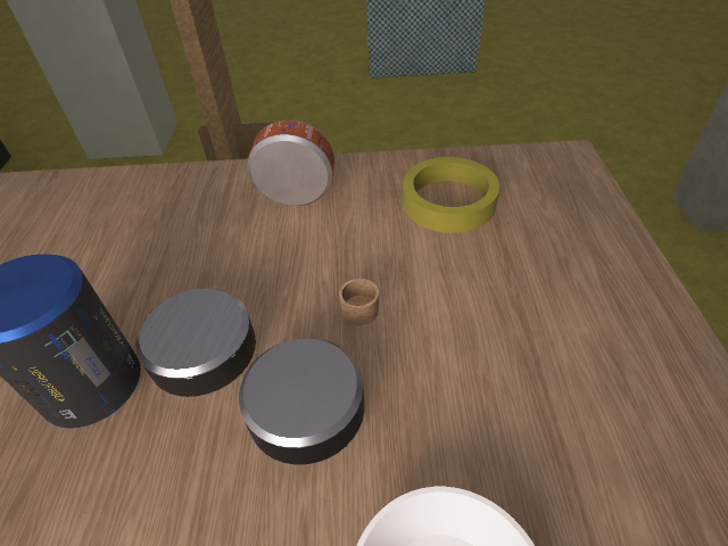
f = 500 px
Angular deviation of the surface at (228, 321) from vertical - 90 deg
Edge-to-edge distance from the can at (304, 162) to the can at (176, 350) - 14.2 centimeters
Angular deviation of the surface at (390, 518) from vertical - 30 deg
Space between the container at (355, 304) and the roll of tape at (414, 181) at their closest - 10.7 centimeters
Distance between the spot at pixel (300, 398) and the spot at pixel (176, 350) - 10.3 centimeters
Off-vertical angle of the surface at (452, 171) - 0 deg
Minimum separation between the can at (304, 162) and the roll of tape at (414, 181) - 7.3 centimeters
